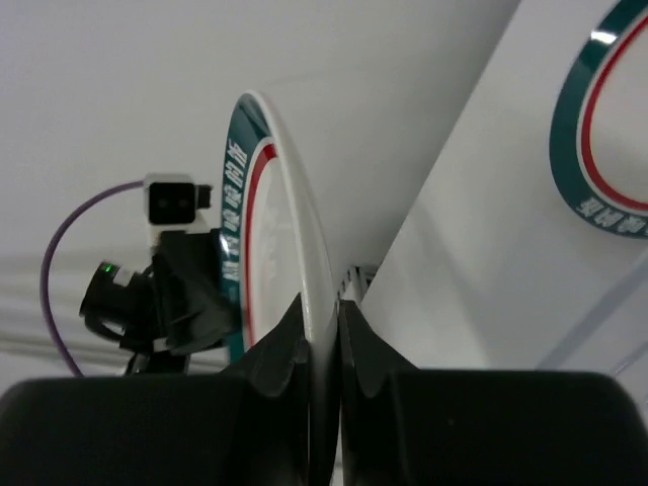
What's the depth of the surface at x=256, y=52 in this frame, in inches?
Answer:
22.9
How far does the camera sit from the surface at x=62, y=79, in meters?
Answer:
0.581
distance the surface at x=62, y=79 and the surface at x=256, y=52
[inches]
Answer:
11.4
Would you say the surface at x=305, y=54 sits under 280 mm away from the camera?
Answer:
no
